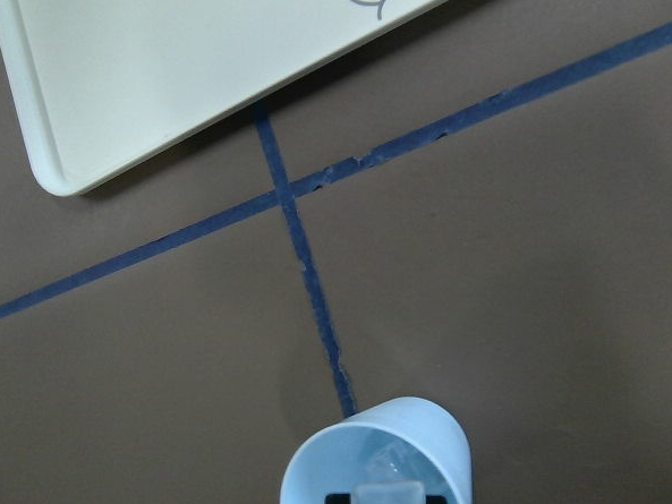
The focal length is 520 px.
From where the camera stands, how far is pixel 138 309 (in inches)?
13.83

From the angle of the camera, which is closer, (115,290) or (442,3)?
(442,3)

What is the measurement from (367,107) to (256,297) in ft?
0.43

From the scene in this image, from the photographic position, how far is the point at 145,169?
1.147ft

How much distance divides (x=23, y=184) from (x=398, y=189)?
0.29 m

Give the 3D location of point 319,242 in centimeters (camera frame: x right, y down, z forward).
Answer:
(-1.0, -0.5, 30.4)

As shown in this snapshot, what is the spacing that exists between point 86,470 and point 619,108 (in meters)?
0.40

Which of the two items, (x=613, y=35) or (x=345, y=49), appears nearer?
(x=613, y=35)

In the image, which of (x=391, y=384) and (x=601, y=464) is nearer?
(x=601, y=464)

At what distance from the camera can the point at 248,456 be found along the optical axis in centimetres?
32.0

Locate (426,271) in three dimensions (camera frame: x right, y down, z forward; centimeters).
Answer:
(4.9, 1.0, 28.0)

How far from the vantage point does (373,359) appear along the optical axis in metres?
0.29

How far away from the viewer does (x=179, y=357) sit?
33.9cm

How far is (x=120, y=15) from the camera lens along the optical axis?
1.170ft

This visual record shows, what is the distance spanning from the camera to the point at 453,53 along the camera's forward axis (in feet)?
0.90

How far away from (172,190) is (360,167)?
0.424 ft

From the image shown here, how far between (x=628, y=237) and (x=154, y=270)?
10.91 inches

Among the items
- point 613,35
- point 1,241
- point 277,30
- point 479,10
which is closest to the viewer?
point 613,35

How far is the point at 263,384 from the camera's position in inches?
12.45

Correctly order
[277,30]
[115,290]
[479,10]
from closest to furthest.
1. [479,10]
2. [277,30]
3. [115,290]

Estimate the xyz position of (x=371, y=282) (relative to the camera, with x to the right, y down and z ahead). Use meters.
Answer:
(0.020, 0.017, 0.292)

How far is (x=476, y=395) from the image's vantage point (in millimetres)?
271

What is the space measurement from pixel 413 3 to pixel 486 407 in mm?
216
